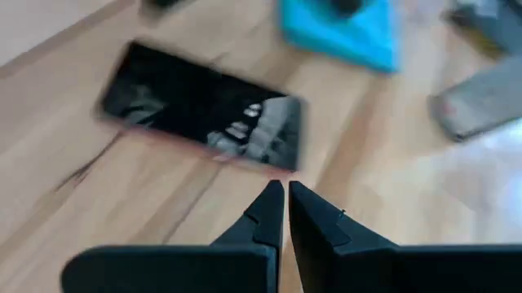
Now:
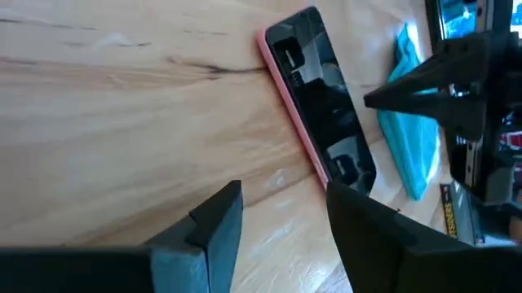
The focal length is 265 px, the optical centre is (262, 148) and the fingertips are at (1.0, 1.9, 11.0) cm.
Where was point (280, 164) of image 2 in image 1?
[189, 178]
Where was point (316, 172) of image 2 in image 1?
[224, 162]
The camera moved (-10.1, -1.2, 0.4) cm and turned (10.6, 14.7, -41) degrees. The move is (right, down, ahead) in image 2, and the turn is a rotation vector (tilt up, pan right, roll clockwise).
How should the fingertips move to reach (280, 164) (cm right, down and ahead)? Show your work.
Match in image 1: (189, 178)
Lens distortion: small
With the camera's turn undone = (189, 178) rotated by (-10.6, -14.7, 41) degrees = (92, 142)
Disparity in x = 92 - 280 = -188 px
Pixels from centre = 92 - 262 = -170 px
Depth = (focal length · move right - pixels from centre · move ahead) / disparity = (265 · (-10.1) - (-170) · 0.4) / (-188) = (-2676.5 - (-68)) / (-188) = -2608.5 / (-188) = 13.9 cm
Right of the camera = (x - centre x) · depth / focal length = (280 - 262) · 13.9 / 265 = 0.9 cm
Down from the camera = (y - centre y) · depth / focal length = (164 - 148) · 13.9 / 265 = 0.8 cm
Offset = (right, down, depth) - fingertips = (0.9, 0.8, 13.9) - (1.0, 1.9, 11.0) = (-0.1, -1.1, 2.9) cm
Between the fingers? no
